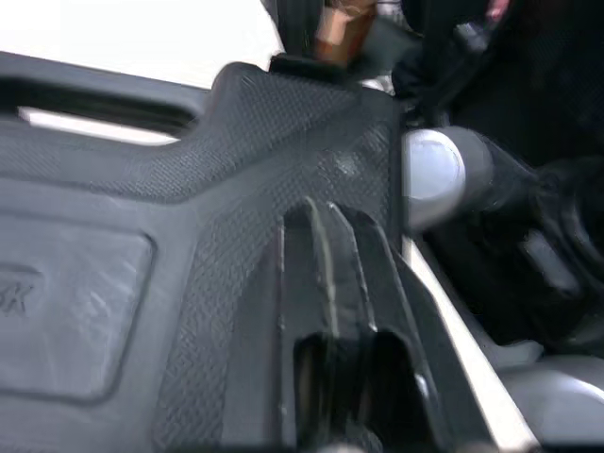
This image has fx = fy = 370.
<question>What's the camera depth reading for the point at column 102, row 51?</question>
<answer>23.8 cm.</answer>
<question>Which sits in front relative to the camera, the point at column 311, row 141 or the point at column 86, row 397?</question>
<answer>The point at column 86, row 397.</answer>
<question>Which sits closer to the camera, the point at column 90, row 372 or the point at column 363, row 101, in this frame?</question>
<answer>The point at column 90, row 372.</answer>
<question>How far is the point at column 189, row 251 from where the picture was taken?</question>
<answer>9.6 cm.</answer>
